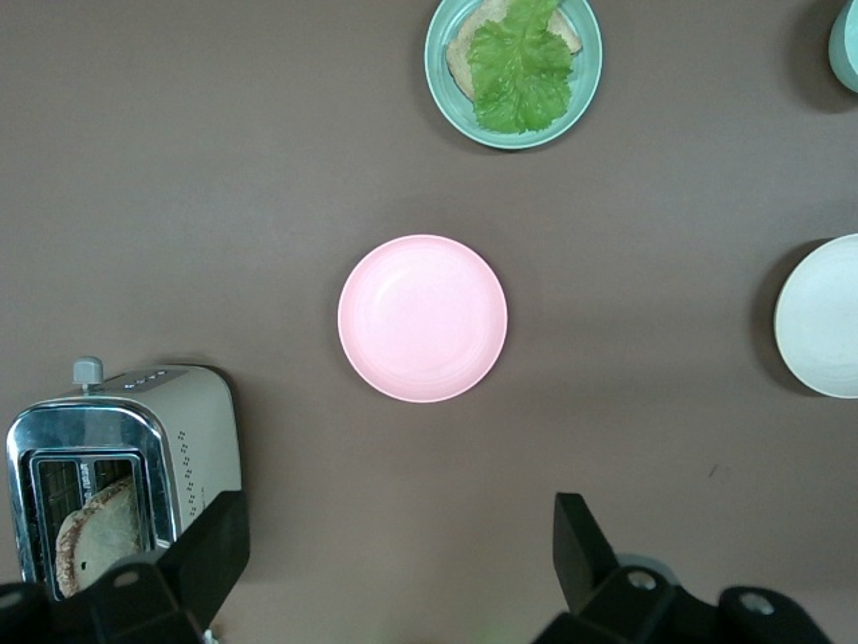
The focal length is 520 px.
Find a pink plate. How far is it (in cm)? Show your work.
Location: (422, 318)
Opposite edges: (338, 319), (507, 319)
Apparent span = 507 - 338 = 169 px
True span ≈ 19.9 cm
Depth = focal length × true span / apparent span = 520 × 19.9 / 169 = 61.2 cm
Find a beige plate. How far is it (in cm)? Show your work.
Location: (821, 315)
Opposite edges: (815, 248), (815, 391)
Apparent span = 391 - 248 = 143 px
True span ≈ 16.8 cm
Depth = focal length × true span / apparent span = 520 × 16.8 / 143 = 61.1 cm
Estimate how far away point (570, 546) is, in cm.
13.0
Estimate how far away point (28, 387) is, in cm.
64.2
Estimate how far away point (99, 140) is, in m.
0.607
